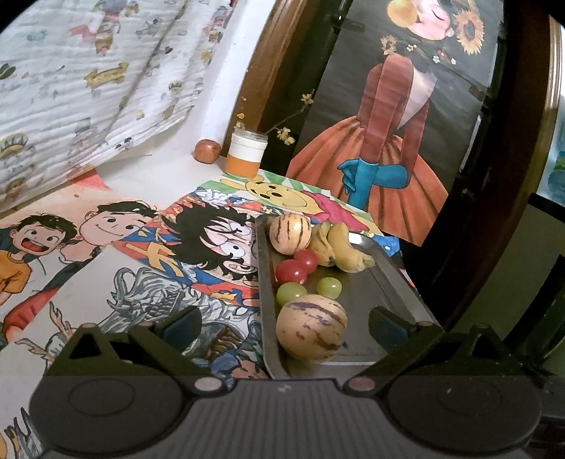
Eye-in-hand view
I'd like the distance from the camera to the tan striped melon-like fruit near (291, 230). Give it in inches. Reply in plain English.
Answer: The tan striped melon-like fruit near (291, 230) lies at roughly 12 in from the camera.
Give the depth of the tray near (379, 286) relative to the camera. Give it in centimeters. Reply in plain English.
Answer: From where the picture was taken, the tray near (379, 286) is about 32 cm away.
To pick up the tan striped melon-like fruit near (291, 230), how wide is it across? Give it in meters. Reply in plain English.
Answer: Measured across, the tan striped melon-like fruit near (291, 230) comes to 0.05 m.
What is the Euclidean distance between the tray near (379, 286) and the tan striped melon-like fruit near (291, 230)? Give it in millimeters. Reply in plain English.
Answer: In the real scene, the tray near (379, 286) and the tan striped melon-like fruit near (291, 230) are separated by 135 mm, point to point.
